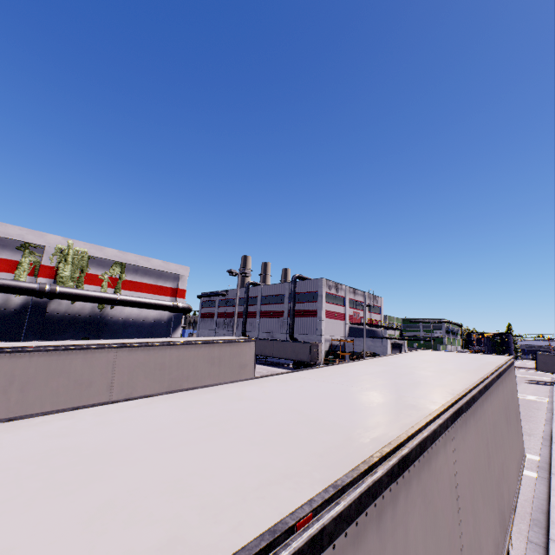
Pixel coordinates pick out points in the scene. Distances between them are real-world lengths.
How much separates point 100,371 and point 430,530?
474 inches

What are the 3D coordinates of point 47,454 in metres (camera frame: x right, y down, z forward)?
(-1.57, 1.21, 1.89)

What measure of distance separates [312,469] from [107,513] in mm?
1116

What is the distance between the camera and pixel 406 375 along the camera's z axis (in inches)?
199

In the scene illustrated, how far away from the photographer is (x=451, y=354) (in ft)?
29.8

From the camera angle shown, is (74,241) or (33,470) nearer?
(33,470)

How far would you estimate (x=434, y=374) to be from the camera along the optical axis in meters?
5.27

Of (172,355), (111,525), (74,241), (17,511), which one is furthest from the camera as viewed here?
(74,241)

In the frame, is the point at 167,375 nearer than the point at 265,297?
Yes

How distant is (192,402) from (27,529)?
198cm

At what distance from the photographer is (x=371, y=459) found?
1.84m

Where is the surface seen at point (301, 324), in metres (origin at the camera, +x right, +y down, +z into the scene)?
(4.39, 8.70, 51.06)

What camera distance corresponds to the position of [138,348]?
39.5ft

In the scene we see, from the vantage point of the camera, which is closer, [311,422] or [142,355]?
[311,422]

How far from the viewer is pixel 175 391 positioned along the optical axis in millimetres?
3588

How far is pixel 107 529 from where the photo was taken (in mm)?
1219

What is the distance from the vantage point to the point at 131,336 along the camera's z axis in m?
25.2

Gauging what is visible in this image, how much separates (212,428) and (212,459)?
1.81 feet

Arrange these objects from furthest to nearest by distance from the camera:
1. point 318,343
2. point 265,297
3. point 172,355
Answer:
1. point 265,297
2. point 318,343
3. point 172,355

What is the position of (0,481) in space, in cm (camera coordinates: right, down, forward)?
(-156, 115, 157)

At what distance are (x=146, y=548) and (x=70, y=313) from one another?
26.5 m

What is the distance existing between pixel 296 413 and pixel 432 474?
4.42 ft

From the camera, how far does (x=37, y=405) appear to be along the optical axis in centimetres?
955
